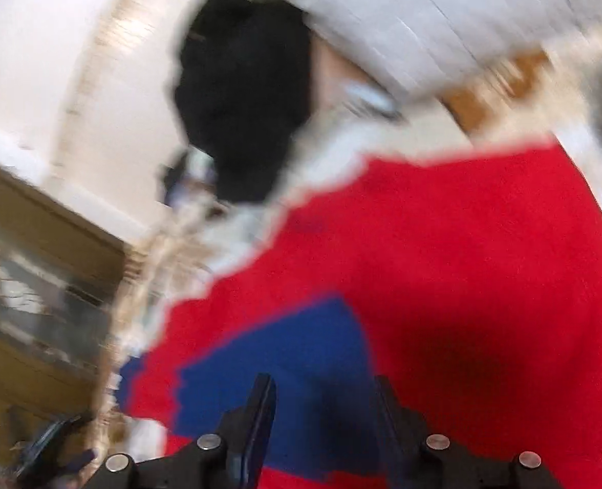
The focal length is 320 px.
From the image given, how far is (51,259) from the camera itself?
36.34 inches

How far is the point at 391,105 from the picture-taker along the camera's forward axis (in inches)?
11.20

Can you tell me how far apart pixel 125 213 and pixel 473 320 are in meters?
1.353

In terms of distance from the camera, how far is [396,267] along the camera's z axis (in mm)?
182

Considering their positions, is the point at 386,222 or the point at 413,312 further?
the point at 386,222

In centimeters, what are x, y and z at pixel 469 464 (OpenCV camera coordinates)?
(4.2, 5.3, 5.5)

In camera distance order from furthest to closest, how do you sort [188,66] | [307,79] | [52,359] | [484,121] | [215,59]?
[52,359]
[188,66]
[215,59]
[307,79]
[484,121]

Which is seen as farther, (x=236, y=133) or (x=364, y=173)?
(x=236, y=133)

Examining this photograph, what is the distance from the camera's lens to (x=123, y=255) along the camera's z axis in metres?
1.165

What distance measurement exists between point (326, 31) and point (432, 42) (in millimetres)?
125

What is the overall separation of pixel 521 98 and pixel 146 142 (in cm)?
100.4

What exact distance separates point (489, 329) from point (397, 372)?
0.052m

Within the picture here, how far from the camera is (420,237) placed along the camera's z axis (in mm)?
186

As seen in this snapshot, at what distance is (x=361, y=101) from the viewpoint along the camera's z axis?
31.7 centimetres

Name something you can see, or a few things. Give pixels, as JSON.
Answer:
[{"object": "blue panel", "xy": [292, 373]}]

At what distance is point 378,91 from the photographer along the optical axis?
0.301 meters

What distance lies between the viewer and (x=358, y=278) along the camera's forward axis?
19.9 centimetres

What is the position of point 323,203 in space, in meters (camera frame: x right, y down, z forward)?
(0.020, -0.037, 0.281)
